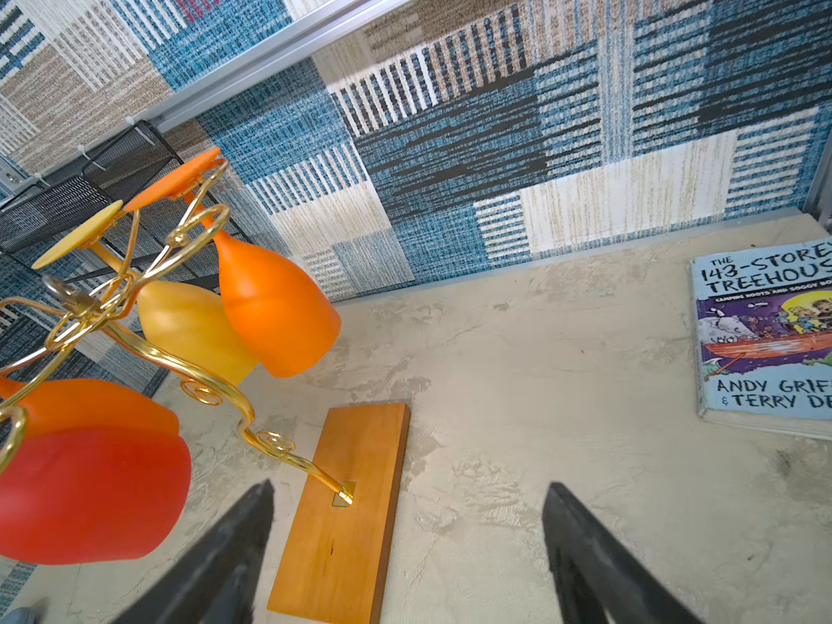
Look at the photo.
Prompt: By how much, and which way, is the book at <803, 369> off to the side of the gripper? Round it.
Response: Right by 13 in

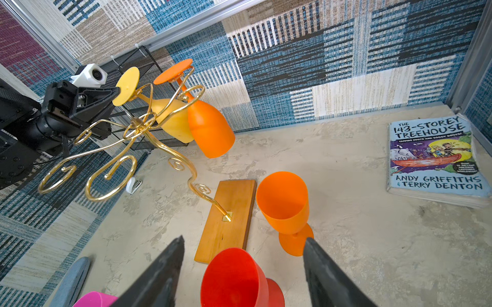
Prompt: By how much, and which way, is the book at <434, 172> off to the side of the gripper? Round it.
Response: Right by 15 in

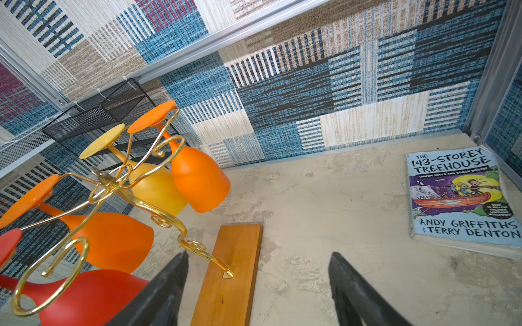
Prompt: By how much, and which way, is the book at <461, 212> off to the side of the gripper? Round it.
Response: Right by 14 in

